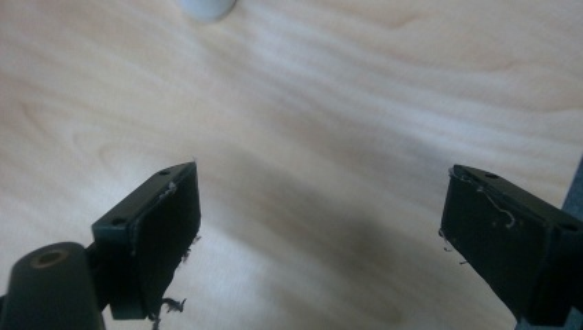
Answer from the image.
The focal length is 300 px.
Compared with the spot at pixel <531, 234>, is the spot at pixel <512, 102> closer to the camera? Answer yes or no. No.
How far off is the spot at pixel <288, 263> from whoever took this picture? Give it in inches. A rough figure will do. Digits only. 5
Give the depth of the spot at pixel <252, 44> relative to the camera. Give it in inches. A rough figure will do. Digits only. 6
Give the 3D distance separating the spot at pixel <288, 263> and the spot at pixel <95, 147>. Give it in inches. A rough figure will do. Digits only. 4
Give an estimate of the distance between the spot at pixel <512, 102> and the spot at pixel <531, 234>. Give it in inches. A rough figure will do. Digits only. 4
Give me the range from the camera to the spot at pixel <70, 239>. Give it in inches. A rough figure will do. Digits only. 5
